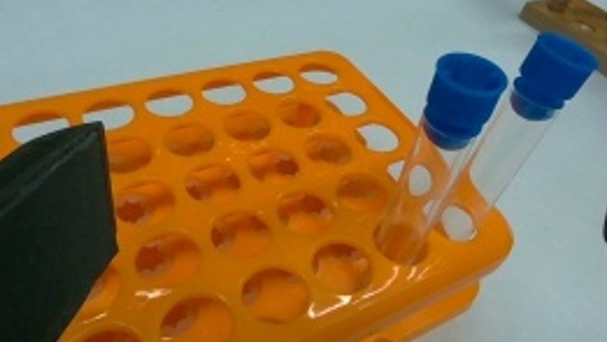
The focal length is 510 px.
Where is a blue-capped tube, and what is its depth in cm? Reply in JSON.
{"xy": [466, 87], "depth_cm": 11.6}
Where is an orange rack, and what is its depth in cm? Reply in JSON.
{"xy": [252, 301], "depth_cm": 14.2}
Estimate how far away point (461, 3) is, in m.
0.422
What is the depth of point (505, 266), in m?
0.221
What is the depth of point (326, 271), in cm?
15.3
